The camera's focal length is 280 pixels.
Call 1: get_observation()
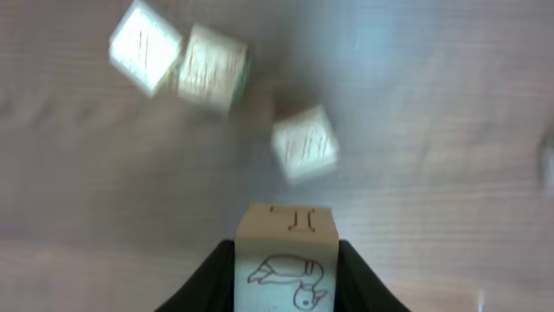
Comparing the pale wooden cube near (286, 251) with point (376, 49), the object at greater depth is point (376, 49).
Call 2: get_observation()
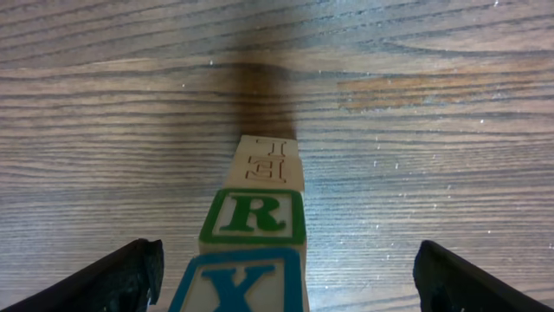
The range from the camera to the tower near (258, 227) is 3.2 in.
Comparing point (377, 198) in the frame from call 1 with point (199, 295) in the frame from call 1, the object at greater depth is point (377, 198) in the frame from call 1.
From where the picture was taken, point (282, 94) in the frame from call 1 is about 7.0 in away.
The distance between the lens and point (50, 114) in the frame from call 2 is 6.1 in.
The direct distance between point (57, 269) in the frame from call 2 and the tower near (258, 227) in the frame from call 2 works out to 8.1 in.
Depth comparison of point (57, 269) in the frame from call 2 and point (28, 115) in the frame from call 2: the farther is point (57, 269) in the frame from call 2.
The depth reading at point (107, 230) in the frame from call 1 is 8.6 in.
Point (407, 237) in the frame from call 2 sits 7.2 in from the camera.
